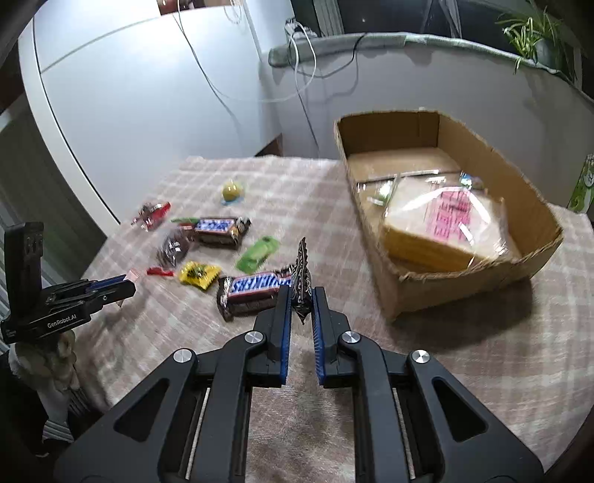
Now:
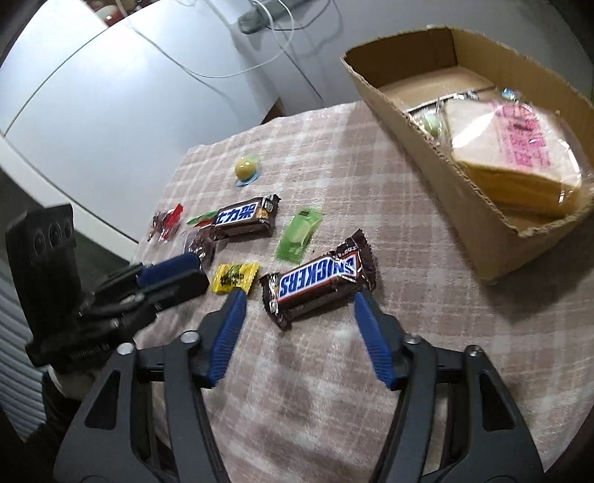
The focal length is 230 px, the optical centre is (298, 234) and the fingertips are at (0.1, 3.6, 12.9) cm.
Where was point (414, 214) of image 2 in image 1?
[349, 260]
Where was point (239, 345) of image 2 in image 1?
[188, 325]
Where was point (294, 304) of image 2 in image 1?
[239, 301]
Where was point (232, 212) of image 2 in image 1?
[211, 223]
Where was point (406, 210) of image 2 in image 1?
[343, 256]
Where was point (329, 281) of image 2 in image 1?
[269, 290]
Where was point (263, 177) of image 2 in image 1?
[243, 202]
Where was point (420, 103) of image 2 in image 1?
[386, 174]
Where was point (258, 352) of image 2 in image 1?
[202, 333]
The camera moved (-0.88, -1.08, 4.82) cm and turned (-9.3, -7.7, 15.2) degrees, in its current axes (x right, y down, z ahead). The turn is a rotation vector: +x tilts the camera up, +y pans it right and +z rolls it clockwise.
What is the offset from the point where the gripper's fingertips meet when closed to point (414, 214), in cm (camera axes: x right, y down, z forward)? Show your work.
Match in image 1: (349, 260)
Lens distortion: too large to triangulate
Depth by eye ≈ 14.1 cm
Right of the camera ≈ 7.9 cm
Down from the camera ≈ -1.4 cm
Offset = (right, down, depth) - fingertips = (7.9, -1.4, 14.1) - (0.1, 3.6, 12.9) = (7.8, -5.0, 1.2) cm
Between the fingers? no
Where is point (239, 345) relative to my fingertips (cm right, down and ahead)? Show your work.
Match in image 1: (188, 325)
Lens distortion: too large to triangulate
Depth by eye ≈ 15.3 cm
Right of the camera ≈ -4.4 cm
Down from the camera ≈ 8.3 cm
Offset = (right, down, depth) - fingertips = (-4.4, 8.3, 15.3) - (0.1, 3.6, 12.9) = (-4.5, 4.7, 2.4) cm
Between the fingers? no
